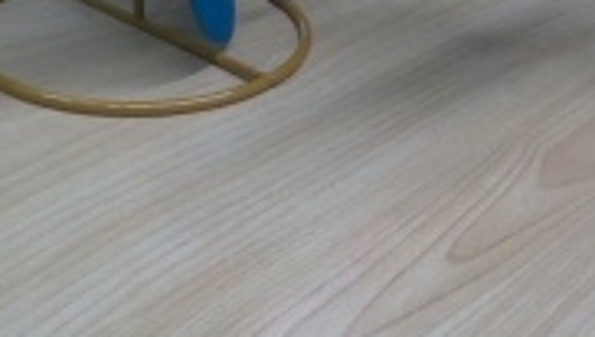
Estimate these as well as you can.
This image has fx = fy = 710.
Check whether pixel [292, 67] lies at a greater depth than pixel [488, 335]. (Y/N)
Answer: Y
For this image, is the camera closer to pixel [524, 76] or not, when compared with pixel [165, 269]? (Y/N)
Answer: N
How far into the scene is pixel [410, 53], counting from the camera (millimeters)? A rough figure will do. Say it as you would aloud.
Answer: three hundred thirty-nine millimetres
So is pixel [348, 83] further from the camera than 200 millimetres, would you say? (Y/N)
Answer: Y
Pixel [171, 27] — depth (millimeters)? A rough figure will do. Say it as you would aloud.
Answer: three hundred thirty-five millimetres
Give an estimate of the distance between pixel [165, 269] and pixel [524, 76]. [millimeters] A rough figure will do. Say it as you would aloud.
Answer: two hundred one millimetres
